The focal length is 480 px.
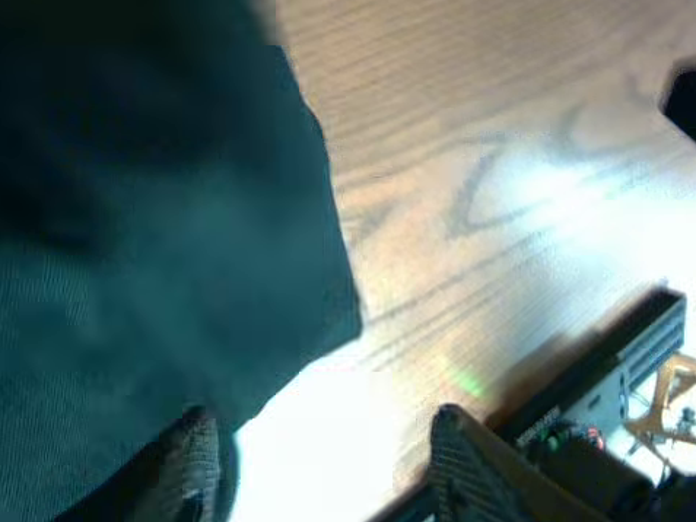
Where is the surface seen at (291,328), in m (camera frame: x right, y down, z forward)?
(-0.028, 0.032, 0.226)

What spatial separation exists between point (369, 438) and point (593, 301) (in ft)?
0.721

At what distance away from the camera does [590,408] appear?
14.62 inches

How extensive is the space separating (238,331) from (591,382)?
0.959ft

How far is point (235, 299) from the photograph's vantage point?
207 mm

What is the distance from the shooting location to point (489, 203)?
0.955 feet

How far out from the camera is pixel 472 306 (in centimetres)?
30.8

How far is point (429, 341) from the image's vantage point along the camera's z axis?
0.971 ft

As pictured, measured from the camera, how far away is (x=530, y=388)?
372mm

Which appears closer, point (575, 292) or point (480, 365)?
point (480, 365)

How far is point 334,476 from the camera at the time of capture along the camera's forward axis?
11.18 inches

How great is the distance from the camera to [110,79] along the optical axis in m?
0.160

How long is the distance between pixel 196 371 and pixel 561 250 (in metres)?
0.264

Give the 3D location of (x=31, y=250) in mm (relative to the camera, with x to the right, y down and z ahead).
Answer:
(-108, -4, 155)

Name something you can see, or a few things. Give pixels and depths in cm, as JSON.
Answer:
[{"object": "shirt", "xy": [73, 245], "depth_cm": 16.3}]

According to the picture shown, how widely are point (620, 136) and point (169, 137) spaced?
1.035 feet

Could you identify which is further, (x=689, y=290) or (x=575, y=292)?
(x=689, y=290)

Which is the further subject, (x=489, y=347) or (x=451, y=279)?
(x=489, y=347)
